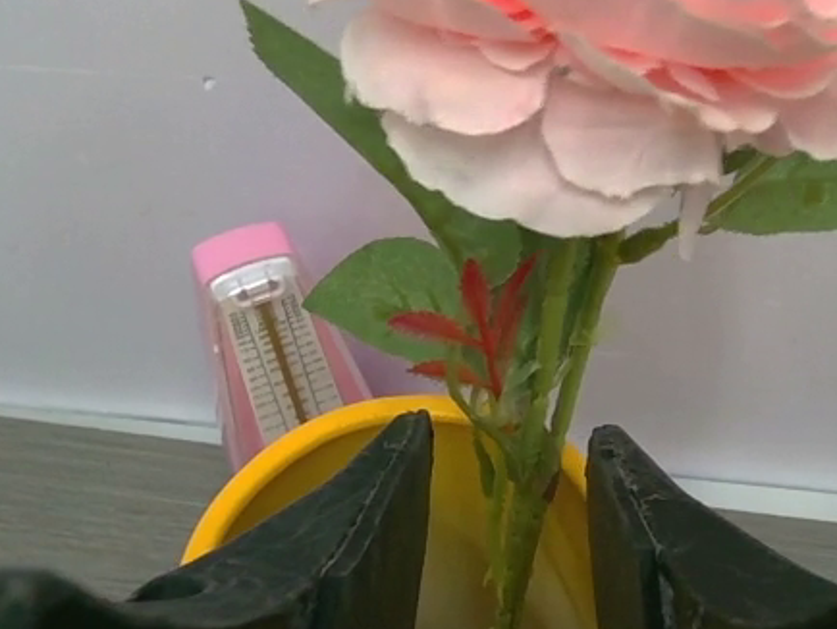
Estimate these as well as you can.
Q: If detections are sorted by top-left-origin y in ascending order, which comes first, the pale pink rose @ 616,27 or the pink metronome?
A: the pale pink rose
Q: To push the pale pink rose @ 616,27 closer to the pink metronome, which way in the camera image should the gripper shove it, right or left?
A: left
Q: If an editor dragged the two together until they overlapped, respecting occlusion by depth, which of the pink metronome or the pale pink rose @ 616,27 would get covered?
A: the pink metronome
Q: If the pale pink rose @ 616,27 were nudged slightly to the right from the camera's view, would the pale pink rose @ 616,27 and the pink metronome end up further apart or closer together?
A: further apart
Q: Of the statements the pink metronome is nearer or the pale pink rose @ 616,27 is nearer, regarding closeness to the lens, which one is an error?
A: the pink metronome is nearer
